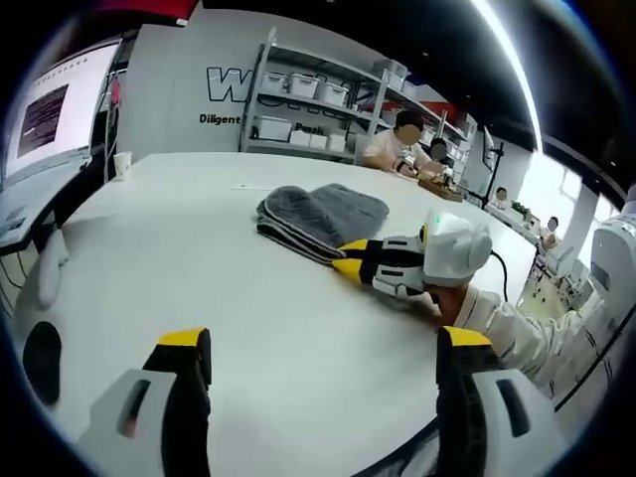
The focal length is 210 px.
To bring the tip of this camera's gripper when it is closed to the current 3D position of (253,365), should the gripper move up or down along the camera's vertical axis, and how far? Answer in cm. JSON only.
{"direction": "down", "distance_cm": 6.2}

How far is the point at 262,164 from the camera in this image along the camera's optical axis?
81.0cm

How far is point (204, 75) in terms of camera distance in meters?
1.664

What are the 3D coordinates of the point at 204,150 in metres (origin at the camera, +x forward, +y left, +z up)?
(2.227, 1.514, 1.120)

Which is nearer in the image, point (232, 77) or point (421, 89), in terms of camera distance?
point (232, 77)

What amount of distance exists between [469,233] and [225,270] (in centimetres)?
28.7

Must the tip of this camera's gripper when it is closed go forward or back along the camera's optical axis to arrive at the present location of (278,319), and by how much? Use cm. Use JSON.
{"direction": "forward", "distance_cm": 8.4}

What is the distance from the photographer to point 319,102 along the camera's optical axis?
1.987 meters

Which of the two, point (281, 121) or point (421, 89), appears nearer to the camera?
point (281, 121)

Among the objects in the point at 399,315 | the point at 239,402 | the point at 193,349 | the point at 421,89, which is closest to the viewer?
the point at 193,349

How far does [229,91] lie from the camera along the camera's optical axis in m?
1.972

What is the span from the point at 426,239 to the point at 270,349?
0.188m

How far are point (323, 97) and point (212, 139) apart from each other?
1.468 metres

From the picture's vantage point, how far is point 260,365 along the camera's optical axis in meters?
0.157

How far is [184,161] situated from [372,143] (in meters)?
1.387

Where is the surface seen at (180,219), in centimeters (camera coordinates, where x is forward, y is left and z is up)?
(32.5, 26.3, 3.5)

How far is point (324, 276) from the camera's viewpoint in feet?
0.948

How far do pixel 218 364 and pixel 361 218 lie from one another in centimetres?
38.6

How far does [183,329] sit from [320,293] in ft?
0.550

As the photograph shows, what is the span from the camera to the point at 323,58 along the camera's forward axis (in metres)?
1.731

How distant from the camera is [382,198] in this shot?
29.23 inches

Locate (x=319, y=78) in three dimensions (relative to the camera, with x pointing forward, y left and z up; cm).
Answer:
(234.1, 4.0, 225.0)

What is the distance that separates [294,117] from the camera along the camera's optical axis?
2582 millimetres

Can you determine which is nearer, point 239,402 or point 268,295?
point 239,402

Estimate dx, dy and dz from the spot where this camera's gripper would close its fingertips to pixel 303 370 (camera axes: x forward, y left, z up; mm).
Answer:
(39, 14, -69)

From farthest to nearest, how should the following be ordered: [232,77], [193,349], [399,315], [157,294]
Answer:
1. [232,77]
2. [399,315]
3. [157,294]
4. [193,349]

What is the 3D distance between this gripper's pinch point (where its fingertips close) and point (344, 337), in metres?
0.102
